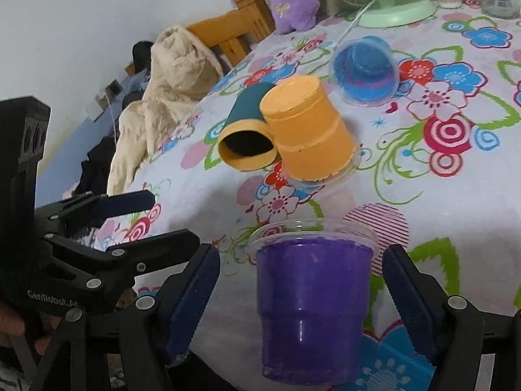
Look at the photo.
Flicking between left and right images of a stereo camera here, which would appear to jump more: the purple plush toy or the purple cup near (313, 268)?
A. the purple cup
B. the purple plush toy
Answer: A.
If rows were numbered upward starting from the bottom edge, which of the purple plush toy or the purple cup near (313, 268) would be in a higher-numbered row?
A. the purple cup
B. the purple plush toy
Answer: B.
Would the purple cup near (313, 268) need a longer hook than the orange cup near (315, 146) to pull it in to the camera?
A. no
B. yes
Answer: A.
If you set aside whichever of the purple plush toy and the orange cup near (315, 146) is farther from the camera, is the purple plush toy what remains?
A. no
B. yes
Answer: A.
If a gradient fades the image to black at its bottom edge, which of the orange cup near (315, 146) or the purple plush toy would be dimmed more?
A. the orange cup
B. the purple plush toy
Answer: A.
